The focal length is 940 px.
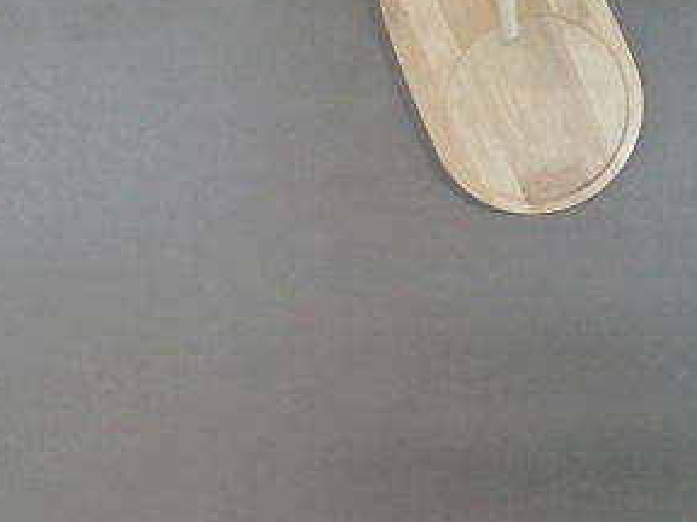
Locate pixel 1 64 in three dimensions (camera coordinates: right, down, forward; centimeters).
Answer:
(-23.7, -13.5, 62.7)

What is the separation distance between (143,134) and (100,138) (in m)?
0.030

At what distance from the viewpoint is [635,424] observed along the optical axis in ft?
2.156

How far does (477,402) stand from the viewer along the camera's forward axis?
25.65 inches

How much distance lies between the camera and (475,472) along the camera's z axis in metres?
0.653

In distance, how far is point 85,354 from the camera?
0.637m

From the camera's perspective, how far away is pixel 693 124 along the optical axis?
0.650 metres

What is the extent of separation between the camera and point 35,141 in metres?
0.630

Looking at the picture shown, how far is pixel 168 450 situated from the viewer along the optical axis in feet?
2.108

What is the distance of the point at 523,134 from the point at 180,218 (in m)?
0.234

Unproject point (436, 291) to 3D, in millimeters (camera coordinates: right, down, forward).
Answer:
(58, 21, 647)

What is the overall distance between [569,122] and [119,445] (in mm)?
374

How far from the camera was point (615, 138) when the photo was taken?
2.100ft

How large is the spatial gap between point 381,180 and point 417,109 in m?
0.052

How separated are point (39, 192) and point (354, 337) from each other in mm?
238

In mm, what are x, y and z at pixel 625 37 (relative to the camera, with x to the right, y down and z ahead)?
(179, -145, 646)

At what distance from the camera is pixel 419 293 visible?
647mm

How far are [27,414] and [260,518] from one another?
180 mm
